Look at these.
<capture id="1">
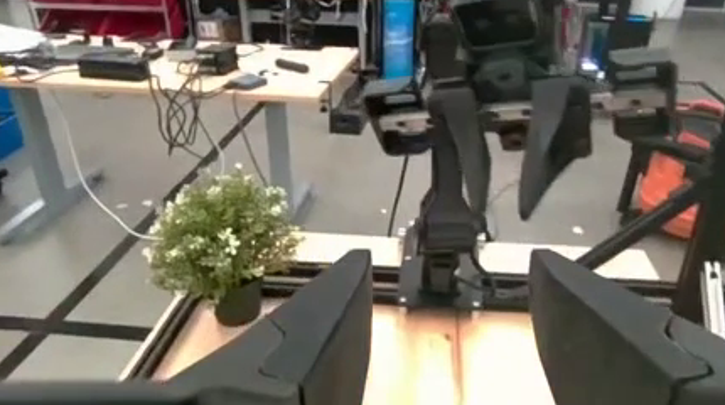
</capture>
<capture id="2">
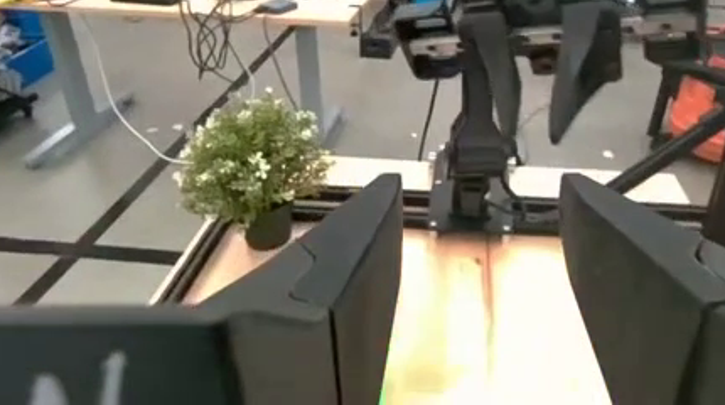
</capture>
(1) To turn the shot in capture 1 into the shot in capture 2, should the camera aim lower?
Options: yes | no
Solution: yes
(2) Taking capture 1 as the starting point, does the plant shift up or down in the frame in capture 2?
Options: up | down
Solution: up
